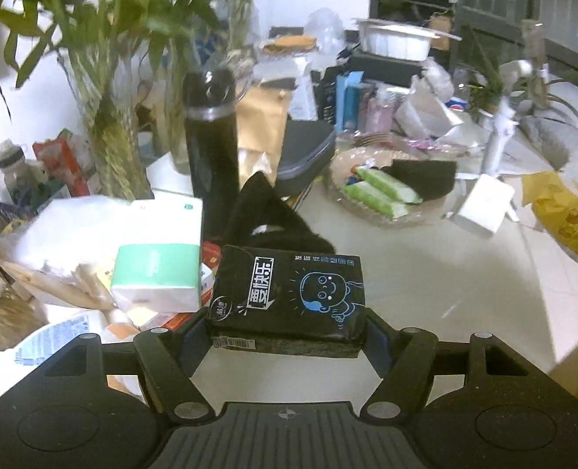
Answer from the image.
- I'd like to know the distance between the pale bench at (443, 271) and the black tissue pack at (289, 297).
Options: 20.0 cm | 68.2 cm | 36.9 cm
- 36.9 cm
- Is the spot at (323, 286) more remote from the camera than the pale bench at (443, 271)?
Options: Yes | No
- No
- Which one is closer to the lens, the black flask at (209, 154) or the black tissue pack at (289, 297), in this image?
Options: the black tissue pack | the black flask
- the black tissue pack
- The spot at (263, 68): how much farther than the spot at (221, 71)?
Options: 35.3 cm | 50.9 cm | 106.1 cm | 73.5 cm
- 35.3 cm
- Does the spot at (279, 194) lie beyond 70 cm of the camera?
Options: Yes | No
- No
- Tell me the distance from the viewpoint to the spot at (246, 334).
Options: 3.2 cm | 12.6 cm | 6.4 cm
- 12.6 cm
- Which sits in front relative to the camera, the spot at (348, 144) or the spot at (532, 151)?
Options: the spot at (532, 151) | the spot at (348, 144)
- the spot at (348, 144)
